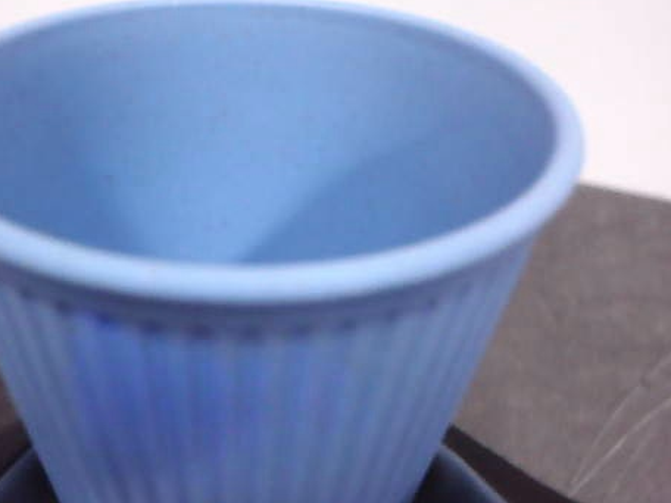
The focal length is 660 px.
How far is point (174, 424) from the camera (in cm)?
6.4
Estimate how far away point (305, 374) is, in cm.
5.9
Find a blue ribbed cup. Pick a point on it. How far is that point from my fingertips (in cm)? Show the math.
Where the fingertips would meet: at (237, 418), depth ~ 13.4 cm
Blue ribbed cup: at (237, 222), depth ~ 12.4 cm
Ahead = object depth - fingertip depth = 12.4 - 13.4 = -1.0 cm
Right of the fingertips ~ 0.0 cm
Down from the fingertips ~ -3.9 cm
Distance = sqrt(ahead**2 + right**2 + down**2) = sqrt((-1.0)**2 + 0.0**2 + (-3.9)**2) = 4.0 cm
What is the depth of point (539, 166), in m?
0.07
